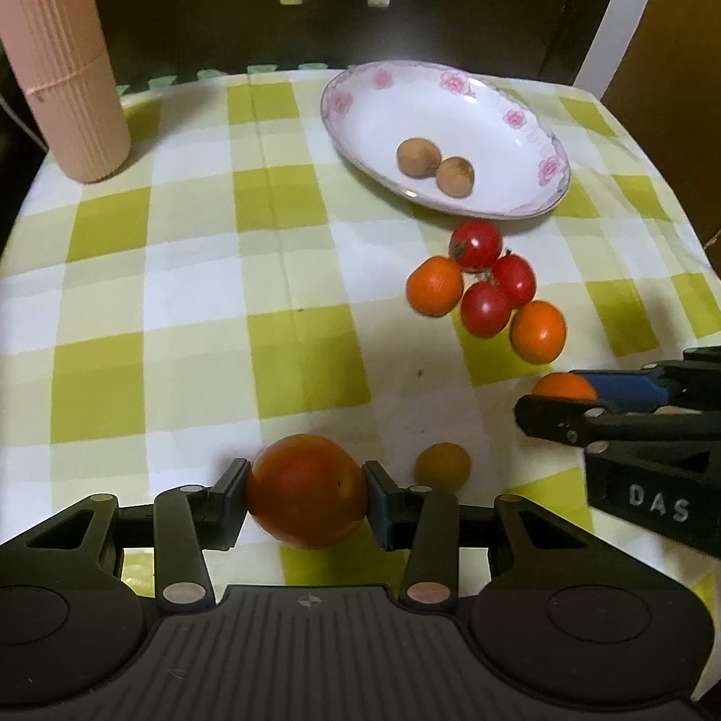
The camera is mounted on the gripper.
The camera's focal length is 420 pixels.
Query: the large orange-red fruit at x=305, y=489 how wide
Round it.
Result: 4cm
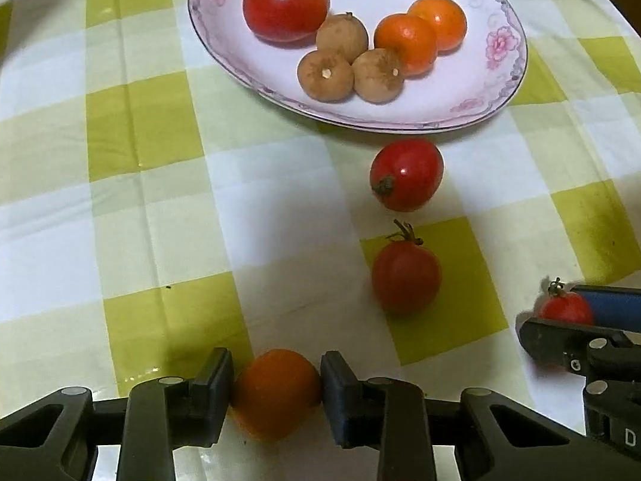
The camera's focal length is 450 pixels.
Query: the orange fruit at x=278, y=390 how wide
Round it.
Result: 3cm
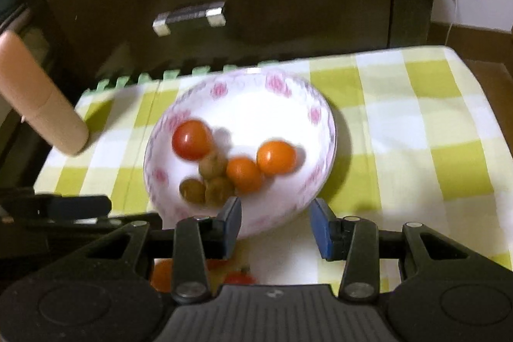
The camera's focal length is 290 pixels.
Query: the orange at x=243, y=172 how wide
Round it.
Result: 3cm
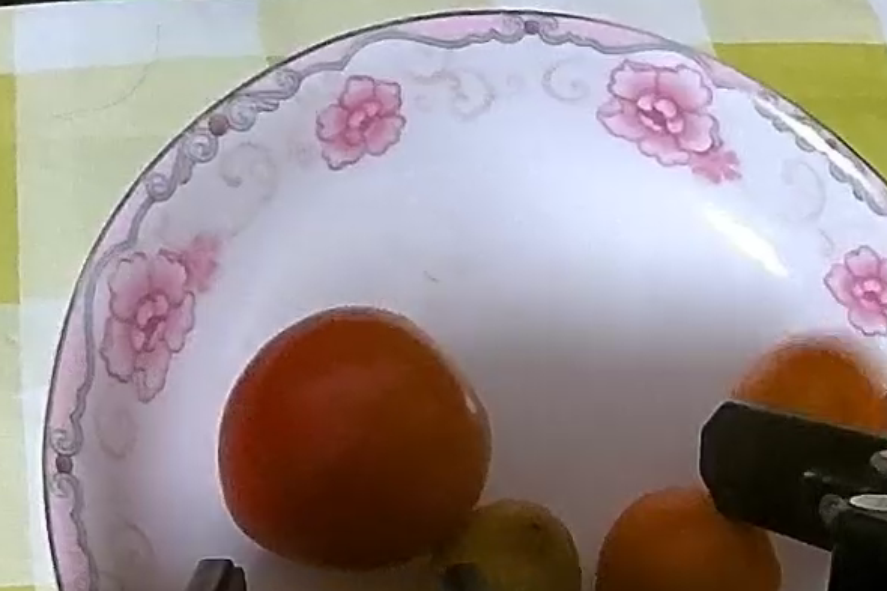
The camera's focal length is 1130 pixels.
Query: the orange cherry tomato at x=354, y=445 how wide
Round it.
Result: 4cm
